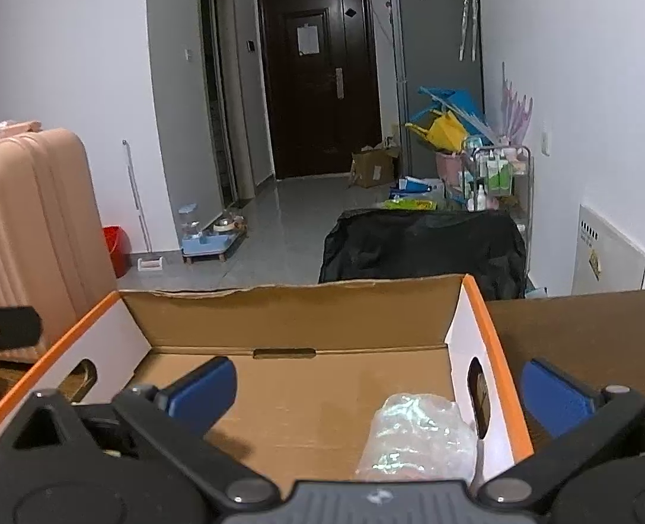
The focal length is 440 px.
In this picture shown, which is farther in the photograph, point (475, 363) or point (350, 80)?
point (350, 80)

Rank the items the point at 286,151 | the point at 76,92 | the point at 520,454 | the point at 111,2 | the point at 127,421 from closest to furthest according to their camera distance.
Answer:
the point at 127,421 → the point at 520,454 → the point at 111,2 → the point at 76,92 → the point at 286,151

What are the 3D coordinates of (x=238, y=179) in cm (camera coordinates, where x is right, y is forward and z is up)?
(-75.4, 383.5, 72.0)

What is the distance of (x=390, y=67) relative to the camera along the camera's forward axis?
414.8cm

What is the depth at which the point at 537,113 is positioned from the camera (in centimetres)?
153.2

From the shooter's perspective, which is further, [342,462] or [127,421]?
[342,462]

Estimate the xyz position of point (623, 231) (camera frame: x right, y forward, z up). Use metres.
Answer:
(0.746, 0.916, 0.076)

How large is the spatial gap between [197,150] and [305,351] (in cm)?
293.2

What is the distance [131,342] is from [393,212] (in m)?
0.830

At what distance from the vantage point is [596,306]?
0.383m

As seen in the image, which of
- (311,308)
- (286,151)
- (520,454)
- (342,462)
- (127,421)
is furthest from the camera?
(286,151)

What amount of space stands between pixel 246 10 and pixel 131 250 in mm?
2635

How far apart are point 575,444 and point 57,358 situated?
0.351m

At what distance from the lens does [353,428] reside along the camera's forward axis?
11.63 inches

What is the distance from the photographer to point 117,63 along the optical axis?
2.300m

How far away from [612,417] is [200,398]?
9.9 centimetres

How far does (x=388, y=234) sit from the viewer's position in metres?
1.100

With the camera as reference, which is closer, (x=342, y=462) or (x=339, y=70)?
(x=342, y=462)

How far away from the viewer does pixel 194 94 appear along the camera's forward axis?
2.959 meters

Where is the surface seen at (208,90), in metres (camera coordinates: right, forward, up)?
(-0.945, 3.277, 1.352)

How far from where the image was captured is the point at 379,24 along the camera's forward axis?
3979 millimetres

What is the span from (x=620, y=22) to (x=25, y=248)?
1209 millimetres

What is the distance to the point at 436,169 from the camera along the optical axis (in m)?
2.694
